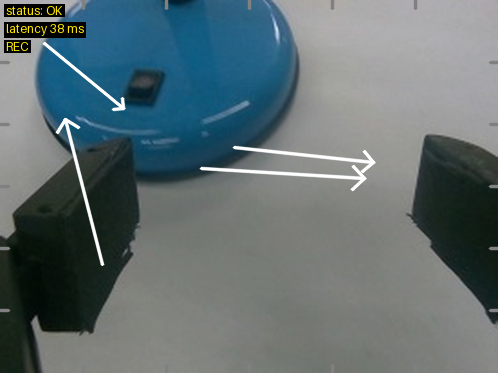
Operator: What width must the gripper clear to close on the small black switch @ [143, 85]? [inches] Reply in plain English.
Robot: To fit around the small black switch @ [143, 85], the fingers should spread 0.6 inches.
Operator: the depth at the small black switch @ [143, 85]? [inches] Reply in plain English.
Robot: The small black switch @ [143, 85] appears at a camera distance of 7.2 inches.
